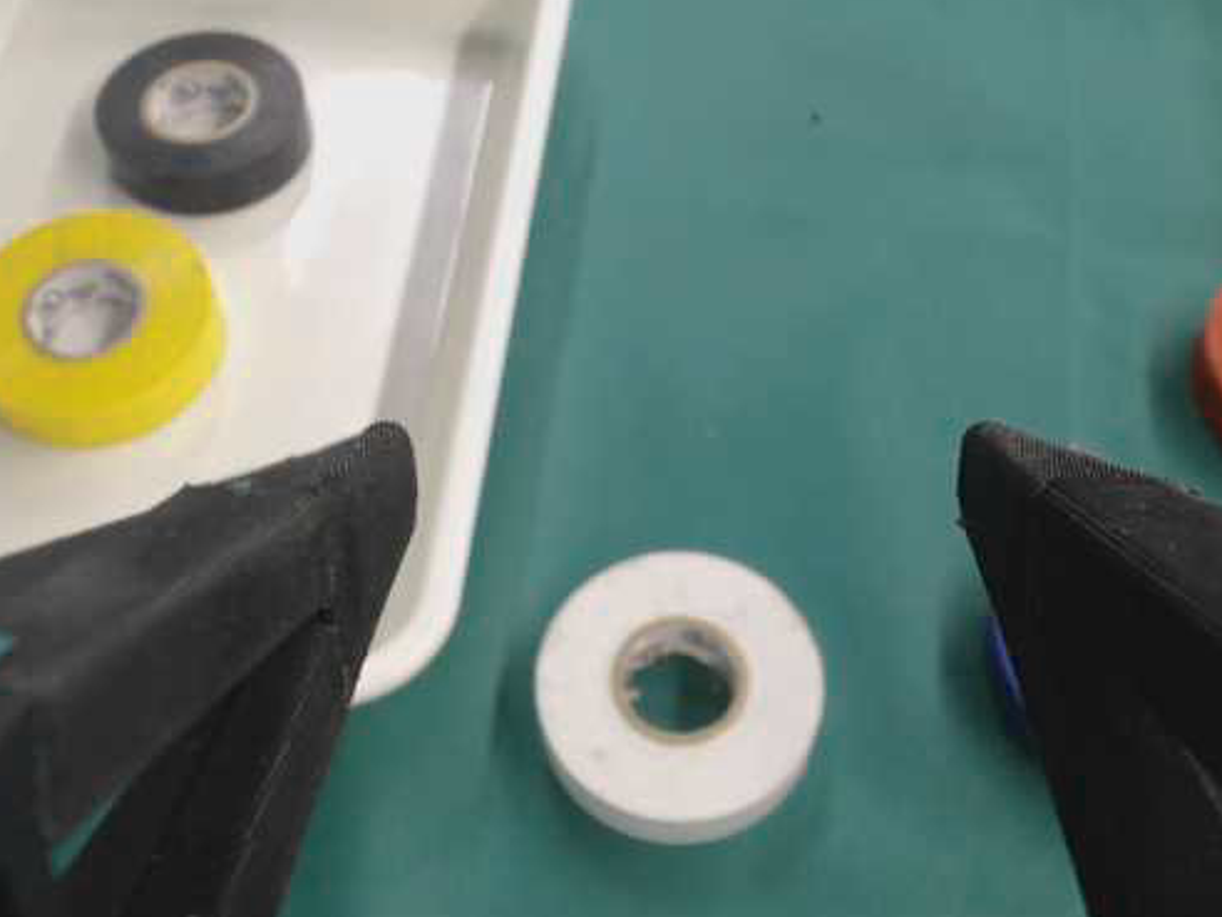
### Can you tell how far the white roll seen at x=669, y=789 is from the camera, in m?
0.400 m

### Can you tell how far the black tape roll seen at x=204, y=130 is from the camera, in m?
0.508 m

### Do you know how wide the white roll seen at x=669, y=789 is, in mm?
75 mm

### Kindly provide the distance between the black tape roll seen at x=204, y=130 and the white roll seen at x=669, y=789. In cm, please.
26.2 cm

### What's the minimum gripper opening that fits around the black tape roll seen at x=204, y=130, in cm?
6.4 cm

